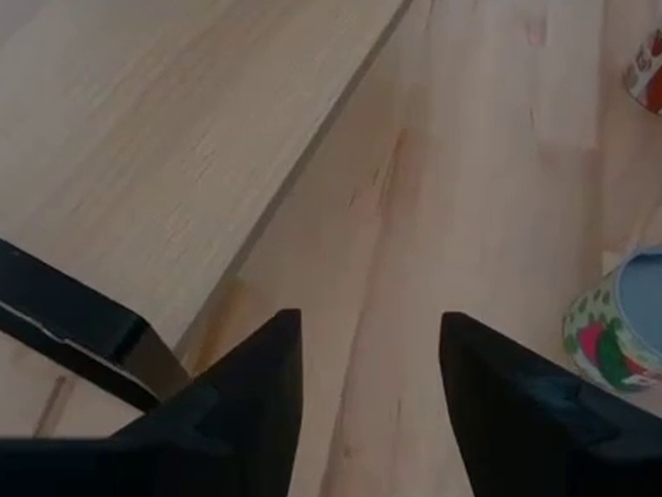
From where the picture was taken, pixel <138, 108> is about 18.3 cm away.
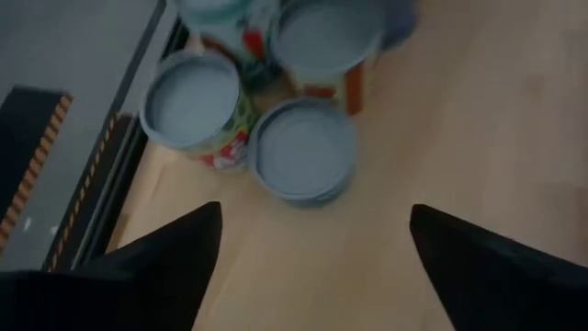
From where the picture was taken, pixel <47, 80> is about 172.7 cm away.
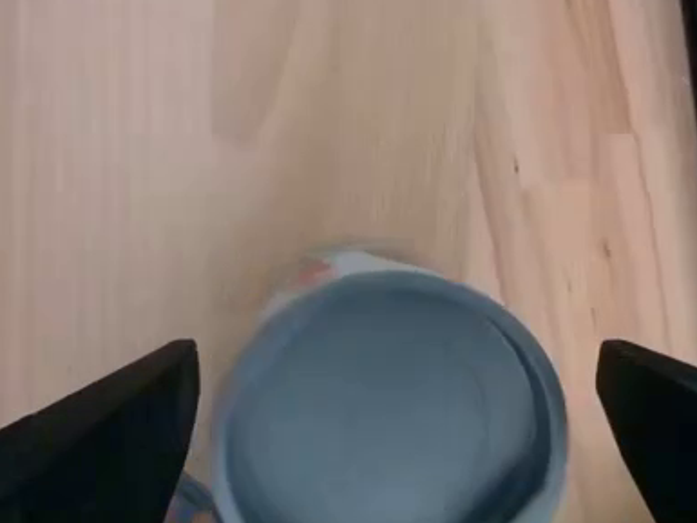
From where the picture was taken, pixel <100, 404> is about 7.7 cm away.
